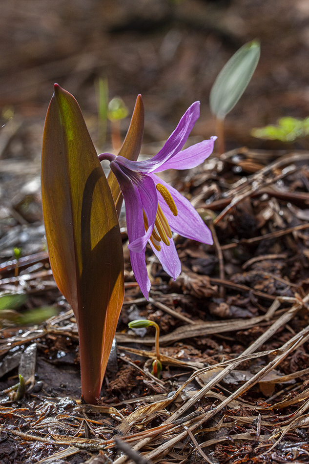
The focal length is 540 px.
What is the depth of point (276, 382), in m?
0.19
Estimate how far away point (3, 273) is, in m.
0.25
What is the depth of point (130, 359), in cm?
20.3
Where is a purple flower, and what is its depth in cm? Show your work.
Position in the image: (160, 200)
Edges: (146, 296), (191, 104)
Apparent size = √((191 - 146)² + (296 - 104)²) = 197 px
Physical size ≈ 6.1 cm
Distance from the camera = focal length × physical size / apparent size = 540 × 6.1 / 197 = 16.7 cm
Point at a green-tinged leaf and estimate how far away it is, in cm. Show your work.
Position in the image: (83, 235)
Edges: (56, 84), (95, 401)
Apparent size = √((95 - 56)² + (401 - 84)²) = 319 px
Physical size ≈ 9.9 cm
Distance from the camera = focal length × physical size / apparent size = 540 × 9.9 / 319 = 16.8 cm
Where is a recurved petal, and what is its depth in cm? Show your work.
Position in the image: (135, 203)
Edges: (117, 159), (144, 247)
Apparent size = √((144 - 117)² + (247 - 159)²) = 92 px
Physical size ≈ 2.8 cm
Distance from the camera = focal length × physical size / apparent size = 540 × 2.8 / 92 = 16.4 cm
